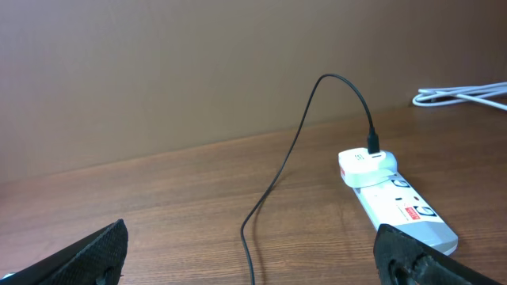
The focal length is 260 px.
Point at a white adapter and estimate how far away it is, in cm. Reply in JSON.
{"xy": [367, 169], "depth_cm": 33.1}
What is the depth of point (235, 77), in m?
0.581
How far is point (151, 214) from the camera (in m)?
0.442
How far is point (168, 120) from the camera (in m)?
0.634
